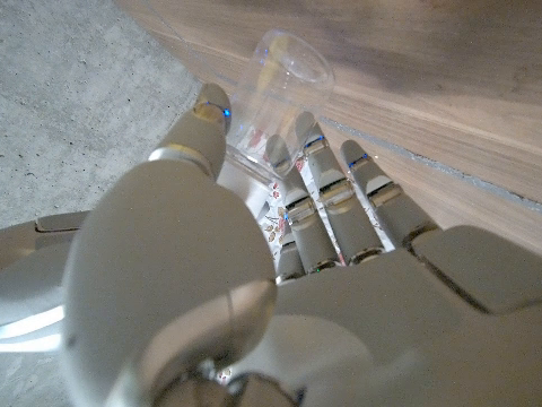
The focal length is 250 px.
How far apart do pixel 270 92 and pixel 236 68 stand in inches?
11.71

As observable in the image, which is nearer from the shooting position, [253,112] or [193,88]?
[253,112]

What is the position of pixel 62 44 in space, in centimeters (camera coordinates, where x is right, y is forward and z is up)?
(-42.2, 52.2, 29.5)

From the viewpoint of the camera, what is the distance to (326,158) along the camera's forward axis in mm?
146

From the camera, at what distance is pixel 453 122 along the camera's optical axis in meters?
0.17

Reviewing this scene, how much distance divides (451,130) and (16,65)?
723 mm

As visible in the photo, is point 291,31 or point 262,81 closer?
point 262,81

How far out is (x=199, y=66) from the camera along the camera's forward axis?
54.5 centimetres

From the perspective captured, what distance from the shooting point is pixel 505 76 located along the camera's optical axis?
0.393ft

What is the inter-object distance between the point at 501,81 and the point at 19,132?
0.77m

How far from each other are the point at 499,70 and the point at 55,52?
71.2cm

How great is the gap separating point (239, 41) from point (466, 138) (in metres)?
0.24

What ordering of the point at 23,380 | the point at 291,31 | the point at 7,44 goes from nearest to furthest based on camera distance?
the point at 291,31 → the point at 7,44 → the point at 23,380

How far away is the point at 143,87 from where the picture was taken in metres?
0.64

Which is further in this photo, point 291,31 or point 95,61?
point 95,61

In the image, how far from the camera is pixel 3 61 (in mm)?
485

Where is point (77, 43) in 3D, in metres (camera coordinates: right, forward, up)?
(-0.403, 0.535, 0.305)

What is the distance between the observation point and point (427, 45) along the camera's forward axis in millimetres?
133

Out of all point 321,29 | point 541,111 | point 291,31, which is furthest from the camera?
point 291,31

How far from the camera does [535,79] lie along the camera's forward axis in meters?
0.11

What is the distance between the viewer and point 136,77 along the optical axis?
2.050 feet

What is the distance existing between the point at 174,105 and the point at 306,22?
2.033ft

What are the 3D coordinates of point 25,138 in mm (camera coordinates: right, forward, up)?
(-528, 550, 128)
